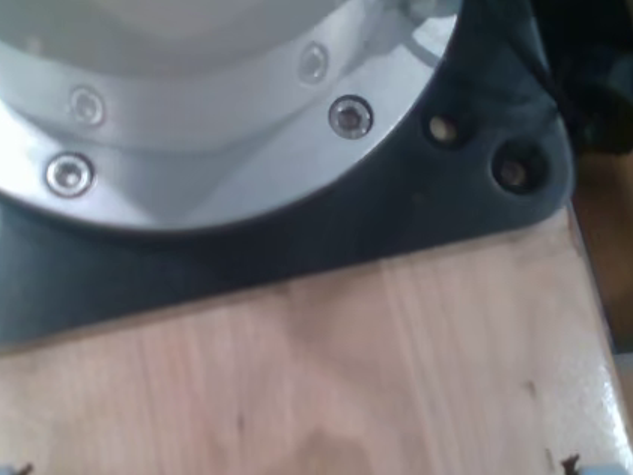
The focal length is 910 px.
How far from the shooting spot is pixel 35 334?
6.92 inches

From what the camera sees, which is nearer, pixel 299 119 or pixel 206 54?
pixel 206 54

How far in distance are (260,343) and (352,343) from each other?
1.9cm

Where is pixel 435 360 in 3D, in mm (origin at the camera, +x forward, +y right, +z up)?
(188, 24, -25)

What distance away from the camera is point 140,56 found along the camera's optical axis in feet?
0.41

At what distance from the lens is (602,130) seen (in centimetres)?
19.4

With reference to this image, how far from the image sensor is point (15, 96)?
0.16m

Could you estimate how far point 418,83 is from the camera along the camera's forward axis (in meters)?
0.18

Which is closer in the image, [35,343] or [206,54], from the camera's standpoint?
[206,54]

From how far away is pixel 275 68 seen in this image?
147 millimetres

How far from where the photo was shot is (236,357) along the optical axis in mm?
184

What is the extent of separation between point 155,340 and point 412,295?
5.3 centimetres

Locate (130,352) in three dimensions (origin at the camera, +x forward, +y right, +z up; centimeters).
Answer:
(18.2, -3.7, -2.3)

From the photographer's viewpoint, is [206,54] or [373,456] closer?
[206,54]

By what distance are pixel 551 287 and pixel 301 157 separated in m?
0.06

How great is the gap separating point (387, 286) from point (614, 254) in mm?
837

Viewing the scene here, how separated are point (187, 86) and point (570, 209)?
0.310ft

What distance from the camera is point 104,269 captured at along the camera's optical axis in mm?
179

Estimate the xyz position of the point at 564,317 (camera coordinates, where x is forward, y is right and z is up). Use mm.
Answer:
(192, 52, -17)

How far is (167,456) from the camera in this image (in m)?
0.18

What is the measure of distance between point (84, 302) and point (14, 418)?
2.6 cm
